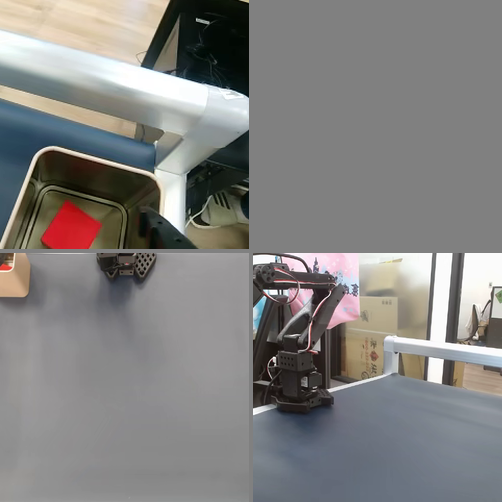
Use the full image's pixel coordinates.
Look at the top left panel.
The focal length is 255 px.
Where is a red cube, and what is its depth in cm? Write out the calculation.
Pixel: (72, 231)
Endpoints: (52, 221), (90, 245)
Span in the image = sqrt((90 - 52)^2 + (245 - 221)^2) = 45 px
Real span ≈ 3.2 cm
Distance = focal length * real span / span in the image = 255 * 3.2 / 45 = 18.1 cm
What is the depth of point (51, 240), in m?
0.182
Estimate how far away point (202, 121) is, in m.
0.180
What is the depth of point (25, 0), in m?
1.283
